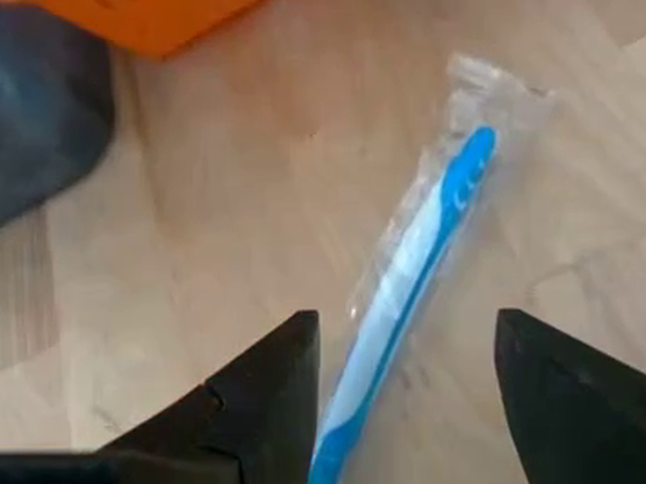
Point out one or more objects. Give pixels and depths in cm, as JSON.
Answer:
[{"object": "blue toothbrush", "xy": [404, 295], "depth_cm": 14.1}]

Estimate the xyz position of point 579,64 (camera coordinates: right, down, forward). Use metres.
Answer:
(0.066, -0.046, 0.147)

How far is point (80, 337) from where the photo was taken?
191 millimetres

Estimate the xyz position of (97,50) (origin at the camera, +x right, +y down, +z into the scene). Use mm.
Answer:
(-82, -70, 215)

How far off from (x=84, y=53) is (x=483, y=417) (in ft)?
0.57

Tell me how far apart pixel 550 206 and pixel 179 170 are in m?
0.12

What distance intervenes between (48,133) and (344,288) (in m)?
0.11

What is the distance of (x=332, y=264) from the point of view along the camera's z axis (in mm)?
160

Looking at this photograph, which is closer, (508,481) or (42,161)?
(508,481)

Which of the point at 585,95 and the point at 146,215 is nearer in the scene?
the point at 585,95

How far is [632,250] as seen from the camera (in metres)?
0.13

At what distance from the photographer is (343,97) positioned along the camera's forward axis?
17.5 centimetres

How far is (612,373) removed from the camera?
0.07m

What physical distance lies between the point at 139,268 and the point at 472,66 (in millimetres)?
118

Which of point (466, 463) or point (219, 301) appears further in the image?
point (219, 301)

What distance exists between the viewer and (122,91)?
21.5 centimetres

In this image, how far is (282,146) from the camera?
0.18m

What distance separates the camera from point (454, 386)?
0.14 metres
